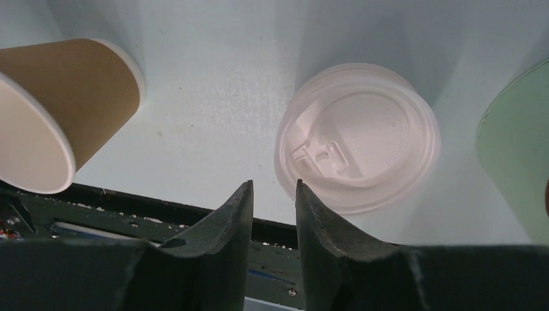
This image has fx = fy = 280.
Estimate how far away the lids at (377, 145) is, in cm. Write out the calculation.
Actual span ≈ 9.4 cm
Edge pixels: (282, 117), (433, 162)
Apparent span = √((433 - 282)² + (162 - 117)²) = 158 px
Distance = focal length × actual span / apparent span = 280 × 9.4 / 158 = 16.7 cm
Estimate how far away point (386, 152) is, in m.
0.174
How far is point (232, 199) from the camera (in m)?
0.114
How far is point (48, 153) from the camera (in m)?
0.153
